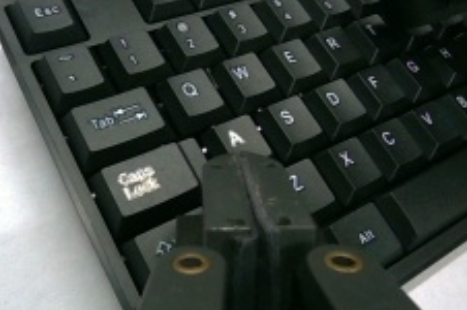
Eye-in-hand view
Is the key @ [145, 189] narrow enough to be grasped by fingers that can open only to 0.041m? Yes
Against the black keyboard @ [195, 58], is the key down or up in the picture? Down
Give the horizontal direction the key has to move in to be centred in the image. Right
